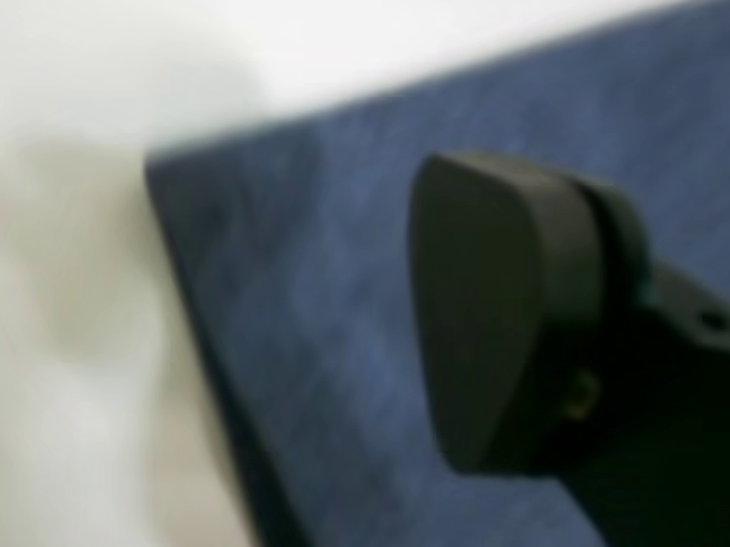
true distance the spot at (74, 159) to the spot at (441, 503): 0.095 m
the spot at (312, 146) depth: 0.147 m
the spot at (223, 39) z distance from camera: 0.142 m
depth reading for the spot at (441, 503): 0.151 m
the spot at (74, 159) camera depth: 0.133 m
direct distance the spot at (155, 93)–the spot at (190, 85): 0.007 m
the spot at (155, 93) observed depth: 0.138 m
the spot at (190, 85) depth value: 0.140 m
